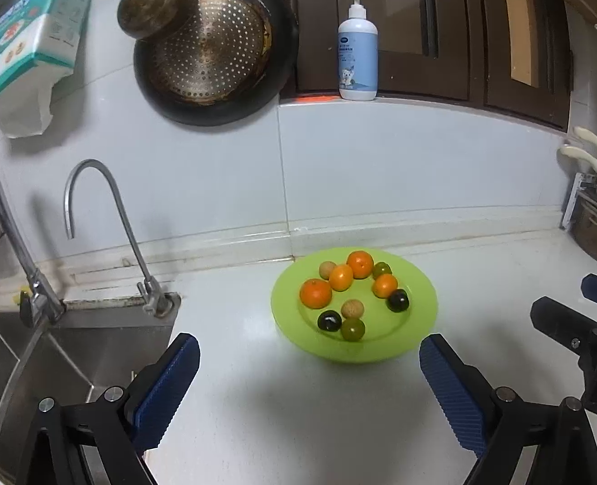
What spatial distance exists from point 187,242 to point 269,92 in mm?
276

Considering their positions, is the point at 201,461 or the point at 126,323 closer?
the point at 201,461

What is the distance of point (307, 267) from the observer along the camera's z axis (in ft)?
1.37

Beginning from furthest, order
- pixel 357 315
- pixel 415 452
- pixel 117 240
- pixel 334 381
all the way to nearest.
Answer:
pixel 117 240
pixel 357 315
pixel 334 381
pixel 415 452

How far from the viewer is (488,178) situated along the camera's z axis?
17.36 inches

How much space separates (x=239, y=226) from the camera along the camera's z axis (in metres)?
0.45

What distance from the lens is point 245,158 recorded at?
394 millimetres

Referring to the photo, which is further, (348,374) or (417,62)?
(417,62)

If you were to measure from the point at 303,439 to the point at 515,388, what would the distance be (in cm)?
24.6

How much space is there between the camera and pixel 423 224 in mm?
462

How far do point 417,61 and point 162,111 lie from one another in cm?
42.7

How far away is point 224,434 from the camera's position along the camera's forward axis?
221mm

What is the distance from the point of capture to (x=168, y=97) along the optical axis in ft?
0.99

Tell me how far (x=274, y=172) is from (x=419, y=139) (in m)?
0.24

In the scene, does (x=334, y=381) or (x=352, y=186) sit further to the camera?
(x=352, y=186)

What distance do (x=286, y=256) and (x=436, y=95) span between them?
40.8 cm

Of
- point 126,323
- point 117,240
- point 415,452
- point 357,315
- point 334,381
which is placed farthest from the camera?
point 117,240

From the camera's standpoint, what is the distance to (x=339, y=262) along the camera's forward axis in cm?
42.6

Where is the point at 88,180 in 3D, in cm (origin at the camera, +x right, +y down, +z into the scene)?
(-35.9, -11.1, 37.0)

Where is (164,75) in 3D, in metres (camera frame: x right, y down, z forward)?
(-0.172, -0.216, 0.281)

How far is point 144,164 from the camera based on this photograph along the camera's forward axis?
37.5 cm

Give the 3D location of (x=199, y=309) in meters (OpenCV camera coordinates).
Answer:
(-0.145, 0.096, 0.381)

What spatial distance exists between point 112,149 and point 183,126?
13.1 cm
